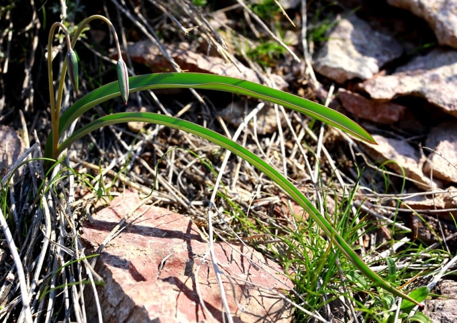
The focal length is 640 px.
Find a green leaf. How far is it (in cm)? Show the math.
Pixel: (247, 158)
Opposite edges: (109, 115), (418, 303)
Size in the image = sqrt((418 - 109)^2 + (303 - 115)^2) = 362 px
True size: about 17.8 cm
Distance = focal length * true size / size in the image = 640 * 17.8 / 362 = 31.5 cm
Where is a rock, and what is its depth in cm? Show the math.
Pixel: (193, 62)
Opposite edges: (128, 48), (287, 83)
Size in the image = sqrt((287 - 128)^2 + (83 - 48)^2) = 163 px
True size: about 11.1 cm
Distance = focal length * true size / size in the image = 640 * 11.1 / 163 = 43.6 cm
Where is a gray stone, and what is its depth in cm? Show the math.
Pixel: (355, 51)
Opposite edges: (314, 61), (396, 41)
Size in the image = sqrt((396 - 314)^2 + (61 - 41)^2) = 84 px
True size: about 6.3 cm
Distance = focal length * true size / size in the image = 640 * 6.3 / 84 = 48.0 cm
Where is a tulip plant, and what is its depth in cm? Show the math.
Pixel: (196, 129)
Opposite edges: (50, 60), (427, 291)
Size in the image = sqrt((427 - 50)^2 + (291 - 60)^2) = 442 px
True size: about 21.9 cm
Distance = focal length * true size / size in the image = 640 * 21.9 / 442 = 31.7 cm
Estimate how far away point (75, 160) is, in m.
0.39
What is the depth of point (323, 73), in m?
0.46
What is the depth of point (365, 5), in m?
0.51
